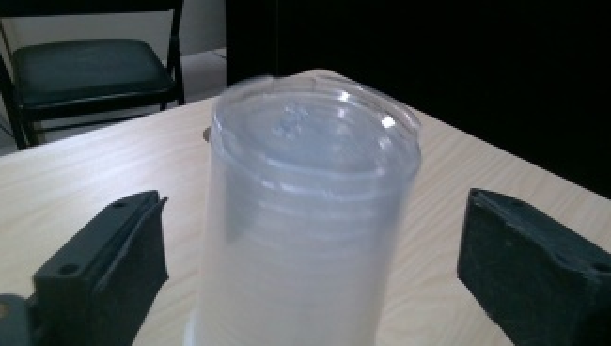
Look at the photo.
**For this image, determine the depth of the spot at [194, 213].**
336 millimeters

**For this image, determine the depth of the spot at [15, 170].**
346 millimeters

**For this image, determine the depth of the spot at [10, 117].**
924 millimeters

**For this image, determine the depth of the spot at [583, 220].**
406 millimeters

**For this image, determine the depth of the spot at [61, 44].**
1131 millimeters

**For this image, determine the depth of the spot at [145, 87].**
1029 millimeters

